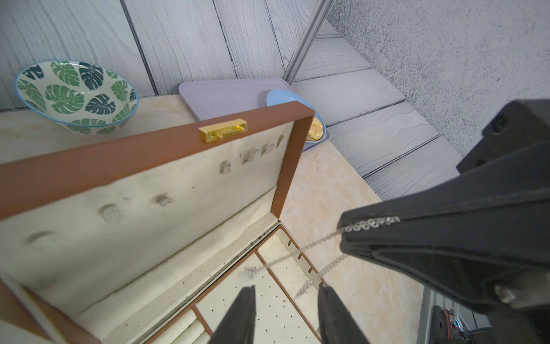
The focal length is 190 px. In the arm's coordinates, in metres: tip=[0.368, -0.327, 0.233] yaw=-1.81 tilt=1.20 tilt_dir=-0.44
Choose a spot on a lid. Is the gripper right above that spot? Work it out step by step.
Lid: at (104, 207)
Going straight down, the gripper lands at: (213, 322)
Gap right in the image: about -0.091 m
Gap up in the image: about 0.033 m
Image right, in the arm's axes = (cos(yaw), sin(yaw)) = (cos(-1.81), sin(-1.81)) = (-0.237, -0.972)
Image up, in the arm's axes = (-sin(yaw), cos(yaw)) = (0.972, -0.237)
Move = gap right * image right + gap up * image up = -0.091 * (-0.237, -0.972) + 0.033 * (0.972, -0.237) = (0.054, 0.081) m
New position = tip + move = (0.368, -0.327) + (0.054, 0.081) = (0.422, -0.246) m
Distance to move = sqrt(0.054^2 + 0.081^2) = 0.097 m
Lined up (within 0.02 m)? 0.097 >= 0.02, so no
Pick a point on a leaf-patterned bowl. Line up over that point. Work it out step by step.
Leaf-patterned bowl: at (77, 93)
Going straight down, the gripper lands at: (213, 322)
Gap right in the image: about -0.256 m
Gap up in the image: about 0.261 m
Image right, in the arm's axes = (cos(yaw), sin(yaw)) = (cos(-1.81), sin(-1.81)) = (-0.237, -0.972)
Image up, in the arm's axes = (-sin(yaw), cos(yaw)) = (0.972, -0.237)
Move = gap right * image right + gap up * image up = -0.256 * (-0.237, -0.972) + 0.261 * (0.972, -0.237) = (0.314, 0.187) m
New position = tip + move = (0.368, -0.327) + (0.314, 0.187) = (0.682, -0.140) m
Distance to move = sqrt(0.314^2 + 0.187^2) = 0.365 m
Lined up before the move (within 0.02 m)? 0.365 >= 0.02, so no
